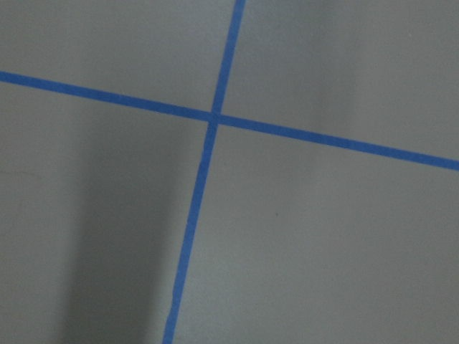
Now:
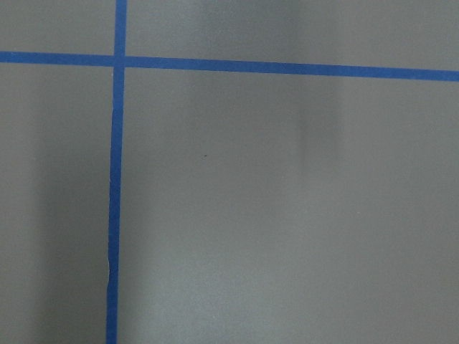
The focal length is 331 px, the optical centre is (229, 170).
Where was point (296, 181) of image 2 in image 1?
[343, 223]
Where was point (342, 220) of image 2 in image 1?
[381, 265]
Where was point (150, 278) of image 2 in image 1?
[194, 295]
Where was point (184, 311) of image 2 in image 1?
[221, 331]
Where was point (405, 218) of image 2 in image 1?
[442, 271]
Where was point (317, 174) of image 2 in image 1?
[363, 219]
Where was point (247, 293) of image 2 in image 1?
[282, 322]
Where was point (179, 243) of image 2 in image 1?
[225, 266]
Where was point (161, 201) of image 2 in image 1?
[214, 225]
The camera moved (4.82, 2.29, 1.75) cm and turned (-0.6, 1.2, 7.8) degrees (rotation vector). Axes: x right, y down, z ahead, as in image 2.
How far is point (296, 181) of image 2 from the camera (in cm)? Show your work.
Match in image 1: (343, 223)
Lens distortion: small
With the camera's turn undone = (343, 223) rotated by (0.6, -1.2, -7.8) degrees = (341, 204)
Parallax in x = 341 − 296 = 45 px
Pixels from centre = 341 − 229 = 112 px
Depth = (focal length × move right − pixels from centre × move ahead) ÷ parallax = (331 × 4.82 − 112 × 1.75) ÷ 45 = (1595.42 − 196) ÷ 45 = 1399.42 ÷ 45 = 31.1 cm
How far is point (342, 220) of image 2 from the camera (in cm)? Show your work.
Match in image 1: (381, 265)
Lens distortion: small
With the camera's turn undone = (381, 265) rotated by (0.6, -1.2, -7.8) degrees = (383, 240)
Parallax in x = 383 − 342 = 41 px
Pixels from centre = 383 − 229 = 154 px
Depth = (focal length × move right − pixels from centre × move ahead) ÷ parallax = (331 × 4.82 − 154 × 1.75) ÷ 41 = (1595.42 − 269.5) ÷ 41 = 1325.92 ÷ 41 = 32.3 cm
